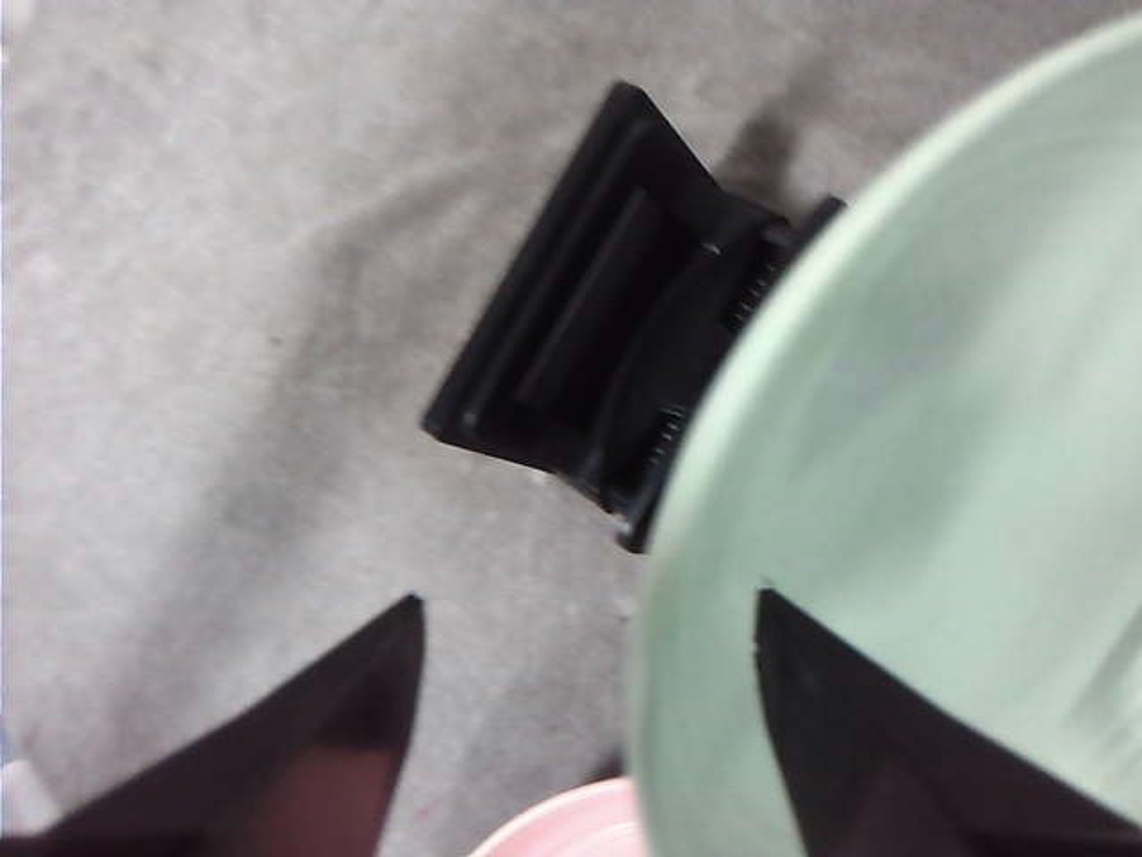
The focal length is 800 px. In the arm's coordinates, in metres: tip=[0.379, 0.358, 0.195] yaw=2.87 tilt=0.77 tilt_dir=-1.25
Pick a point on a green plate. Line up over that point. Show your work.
Green plate: pixel (928, 449)
Going straight down, the gripper lands at: (822, 625)
Gap right in the image ≈ 0.045 m
Gap up in the image ≈ 0.032 m
Image right, in the arm's axes = (cos(yaw), sin(yaw)) = (cos(2.87), sin(2.87)) = (-0.963, 0.268)
Image up, in the arm's axes = (-sin(yaw), cos(yaw)) = (-0.268, -0.963)
Move = gap right × image right + gap up × image up = 0.045 × (-0.963, 0.268) + 0.032 × (-0.268, -0.963) = (-0.052, -0.019) m
Goal = tip + move = (0.379, 0.358) + (-0.052, -0.019) = (0.327, 0.339) m
Length of the move = √((-0.052)² + (-0.019)²) = 0.055 m
Lined up before the move (within 0.02 m)? 0.055 ≥ 0.02, so no
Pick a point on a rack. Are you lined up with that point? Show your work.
Rack: pixel (589, 341)
Going straight down, the gripper lands at: (822, 625)
Gap right in the image ≈ -0.057 m
Gap up in the image ≈ 0.088 m
Image right, in the arm's axes = (cos(yaw), sin(yaw)) = (cos(2.87), sin(2.87)) = (-0.963, 0.268)
Image up, in the arm's axes = (-sin(yaw), cos(yaw)) = (-0.268, -0.963)
Move = gap right × image right + gap up × image up = -0.057 × (-0.963, 0.268) + 0.088 × (-0.268, -0.963) = (0.031, -0.100) m
Goal = tip + move = (0.379, 0.358) + (0.031, -0.100) = (0.410, 0.258) m
Length of the move = √(0.031² + (-0.100)²) = 0.105 m
Lined up (within 0.02 m)? 0.105 ≥ 0.02, so no
